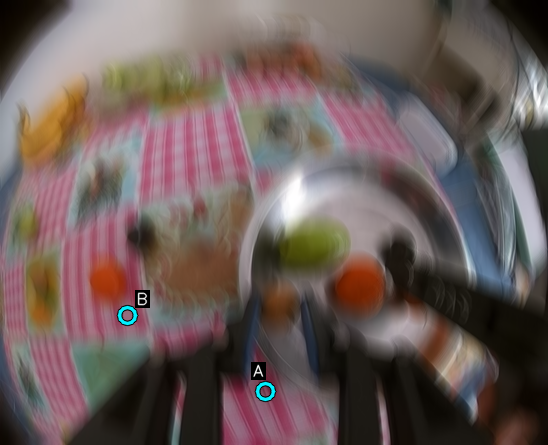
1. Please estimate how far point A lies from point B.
Around 13.4 centimeters.
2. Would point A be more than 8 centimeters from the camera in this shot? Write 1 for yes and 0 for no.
1
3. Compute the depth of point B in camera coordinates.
Around 14.2 centimeters.
